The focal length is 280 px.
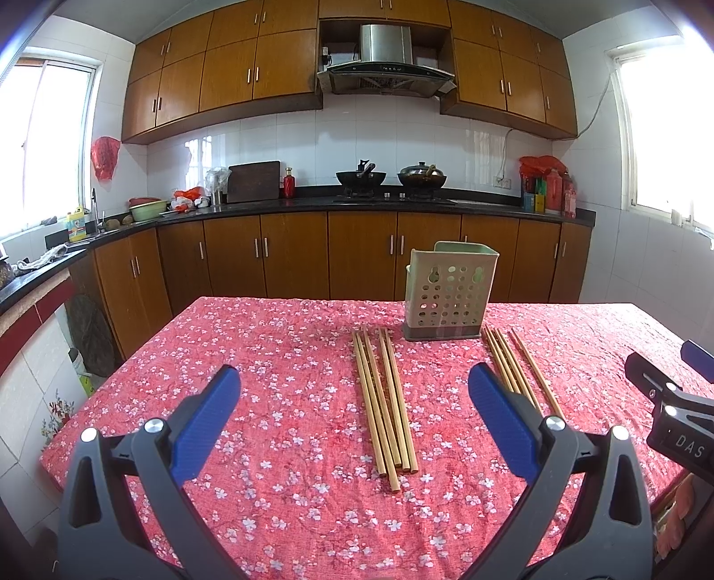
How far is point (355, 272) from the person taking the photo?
5.149 ft

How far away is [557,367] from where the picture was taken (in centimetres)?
32.3

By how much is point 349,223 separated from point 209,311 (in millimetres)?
1082

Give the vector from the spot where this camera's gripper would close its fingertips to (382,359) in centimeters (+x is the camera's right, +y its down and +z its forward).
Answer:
(3.7, 6.0, 24.3)

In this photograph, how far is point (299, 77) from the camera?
1303 millimetres

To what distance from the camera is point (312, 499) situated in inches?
6.95

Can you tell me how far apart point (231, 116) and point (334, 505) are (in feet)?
7.378

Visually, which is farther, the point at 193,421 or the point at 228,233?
the point at 228,233

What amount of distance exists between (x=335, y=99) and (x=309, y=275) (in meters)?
1.350

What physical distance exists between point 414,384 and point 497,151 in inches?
87.68

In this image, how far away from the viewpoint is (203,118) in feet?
4.802

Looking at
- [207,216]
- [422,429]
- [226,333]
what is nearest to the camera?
[422,429]

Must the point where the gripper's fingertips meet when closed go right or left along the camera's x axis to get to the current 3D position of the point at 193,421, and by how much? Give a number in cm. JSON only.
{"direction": "left", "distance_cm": 5.1}

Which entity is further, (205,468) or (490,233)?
(490,233)

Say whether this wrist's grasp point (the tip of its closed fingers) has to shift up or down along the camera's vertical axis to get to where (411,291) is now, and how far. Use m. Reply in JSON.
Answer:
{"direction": "up", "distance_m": 0.035}

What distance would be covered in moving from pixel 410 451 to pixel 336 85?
2.006m

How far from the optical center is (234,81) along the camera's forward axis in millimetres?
1276

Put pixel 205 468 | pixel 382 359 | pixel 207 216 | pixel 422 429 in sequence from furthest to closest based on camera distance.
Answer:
pixel 207 216 > pixel 382 359 > pixel 422 429 > pixel 205 468

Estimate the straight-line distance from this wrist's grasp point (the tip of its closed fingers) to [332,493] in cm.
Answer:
14.6

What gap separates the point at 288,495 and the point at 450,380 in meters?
0.238

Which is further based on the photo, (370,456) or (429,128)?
(429,128)

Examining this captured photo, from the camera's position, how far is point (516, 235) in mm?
1495

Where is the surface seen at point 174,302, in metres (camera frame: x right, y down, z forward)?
(-1.272, 0.076, 1.619)

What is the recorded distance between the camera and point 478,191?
1.934 m

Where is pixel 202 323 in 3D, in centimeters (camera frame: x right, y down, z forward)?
(-28.6, 5.9, 45.4)

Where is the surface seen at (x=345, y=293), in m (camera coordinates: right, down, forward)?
(-0.061, 0.014, 1.617)

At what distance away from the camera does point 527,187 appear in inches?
70.58
